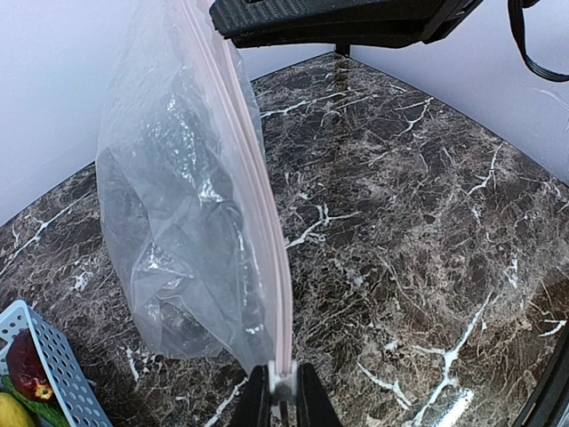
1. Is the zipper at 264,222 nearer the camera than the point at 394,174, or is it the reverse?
Measured from the camera, the closer of the zipper at 264,222 and the point at 394,174 is the zipper at 264,222.
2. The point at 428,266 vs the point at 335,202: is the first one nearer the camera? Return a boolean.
True
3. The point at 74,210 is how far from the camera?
The image puts the point at 74,210 at a depth of 422mm.
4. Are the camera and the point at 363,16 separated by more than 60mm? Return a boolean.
True
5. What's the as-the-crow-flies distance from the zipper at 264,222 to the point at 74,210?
Between the zipper at 264,222 and the point at 74,210, the distance is 461mm.
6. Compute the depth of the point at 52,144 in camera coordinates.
Looking through the camera, the point at 52,144 is about 447mm away.
